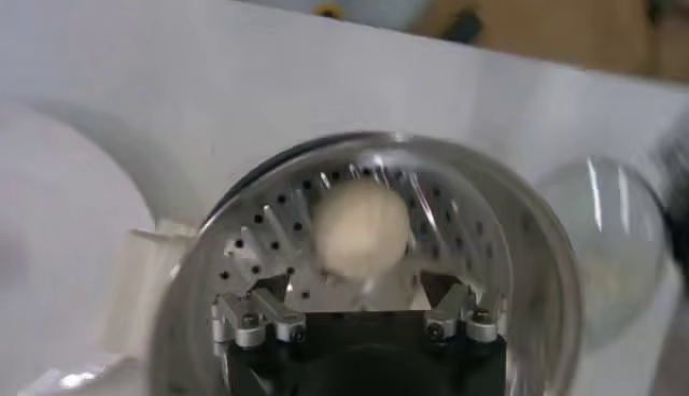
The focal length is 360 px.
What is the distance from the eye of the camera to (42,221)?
1.214 ft

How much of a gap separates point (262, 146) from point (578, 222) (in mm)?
441

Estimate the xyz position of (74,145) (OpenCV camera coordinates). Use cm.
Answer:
(-26.9, -5.8, 34.7)

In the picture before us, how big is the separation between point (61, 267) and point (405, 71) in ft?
1.442

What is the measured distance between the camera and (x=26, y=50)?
34.1 cm

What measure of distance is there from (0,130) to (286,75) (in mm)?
280

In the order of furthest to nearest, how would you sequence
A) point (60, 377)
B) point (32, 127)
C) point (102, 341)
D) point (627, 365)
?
point (627, 365), point (60, 377), point (32, 127), point (102, 341)

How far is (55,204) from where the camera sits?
368mm

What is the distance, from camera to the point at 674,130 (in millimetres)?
495

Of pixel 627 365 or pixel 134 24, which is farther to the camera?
pixel 627 365

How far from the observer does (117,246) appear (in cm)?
38.2

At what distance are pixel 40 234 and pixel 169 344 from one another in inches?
10.18

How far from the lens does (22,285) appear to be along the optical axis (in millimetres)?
378

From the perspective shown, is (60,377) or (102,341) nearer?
(102,341)

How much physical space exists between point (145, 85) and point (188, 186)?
11.2 cm

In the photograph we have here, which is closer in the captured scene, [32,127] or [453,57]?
[32,127]

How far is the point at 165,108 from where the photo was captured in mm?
373

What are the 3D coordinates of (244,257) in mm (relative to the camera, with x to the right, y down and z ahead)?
(-81, 42, 281)

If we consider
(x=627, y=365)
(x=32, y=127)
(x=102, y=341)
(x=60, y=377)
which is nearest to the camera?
(x=102, y=341)

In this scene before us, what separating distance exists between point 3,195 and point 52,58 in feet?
0.484

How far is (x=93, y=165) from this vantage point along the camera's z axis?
35.5cm

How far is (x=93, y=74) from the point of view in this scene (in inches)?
13.97

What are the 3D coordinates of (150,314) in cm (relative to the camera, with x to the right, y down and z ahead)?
(-12.1, 6.8, 21.7)
